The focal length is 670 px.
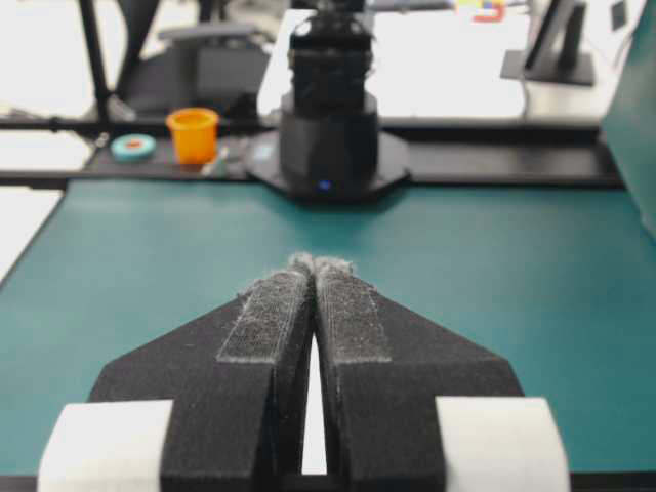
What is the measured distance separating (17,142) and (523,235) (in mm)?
713

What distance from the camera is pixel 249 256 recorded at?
0.70 m

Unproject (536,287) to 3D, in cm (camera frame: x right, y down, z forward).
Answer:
(21.1, 3.2, 66.1)

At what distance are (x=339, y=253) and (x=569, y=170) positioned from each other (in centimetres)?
38.2

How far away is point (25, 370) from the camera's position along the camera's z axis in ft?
1.80

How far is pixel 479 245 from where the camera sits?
28.67 inches

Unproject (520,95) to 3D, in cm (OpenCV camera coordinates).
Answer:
(34.1, -27.7, 115.6)

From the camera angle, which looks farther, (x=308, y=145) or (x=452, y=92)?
(x=452, y=92)

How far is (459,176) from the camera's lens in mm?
855

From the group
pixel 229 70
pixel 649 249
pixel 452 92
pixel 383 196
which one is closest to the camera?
pixel 649 249

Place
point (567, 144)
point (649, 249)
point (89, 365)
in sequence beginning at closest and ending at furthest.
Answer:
point (89, 365), point (649, 249), point (567, 144)

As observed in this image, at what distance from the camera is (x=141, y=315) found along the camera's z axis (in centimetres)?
61.4

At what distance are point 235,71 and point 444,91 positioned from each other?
800mm

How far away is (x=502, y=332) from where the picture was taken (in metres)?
0.60

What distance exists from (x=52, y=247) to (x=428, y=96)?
690 millimetres

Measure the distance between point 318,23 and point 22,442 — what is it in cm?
48.3

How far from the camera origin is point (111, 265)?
2.244 ft

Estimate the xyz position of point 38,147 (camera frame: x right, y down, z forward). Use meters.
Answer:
(-0.406, -0.155, 0.948)

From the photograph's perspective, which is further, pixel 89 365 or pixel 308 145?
pixel 308 145

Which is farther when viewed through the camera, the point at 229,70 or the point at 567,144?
the point at 229,70

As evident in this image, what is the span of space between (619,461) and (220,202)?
0.52 meters

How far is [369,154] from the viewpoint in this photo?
80.5cm

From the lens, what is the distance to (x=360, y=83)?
0.73m
